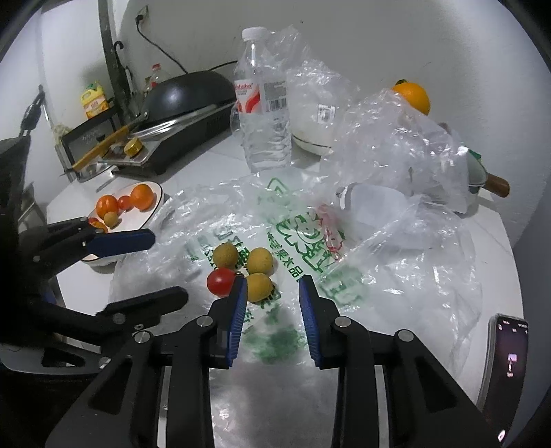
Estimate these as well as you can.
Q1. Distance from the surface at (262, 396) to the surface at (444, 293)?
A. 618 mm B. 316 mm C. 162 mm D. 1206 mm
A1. C

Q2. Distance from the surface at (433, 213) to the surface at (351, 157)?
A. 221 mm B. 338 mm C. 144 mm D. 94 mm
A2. D

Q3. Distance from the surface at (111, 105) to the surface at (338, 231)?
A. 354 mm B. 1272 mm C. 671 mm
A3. B

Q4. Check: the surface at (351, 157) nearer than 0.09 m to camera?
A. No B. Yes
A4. A

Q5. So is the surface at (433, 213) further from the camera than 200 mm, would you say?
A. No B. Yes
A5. A

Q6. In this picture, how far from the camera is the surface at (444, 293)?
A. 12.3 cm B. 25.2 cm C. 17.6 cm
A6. A

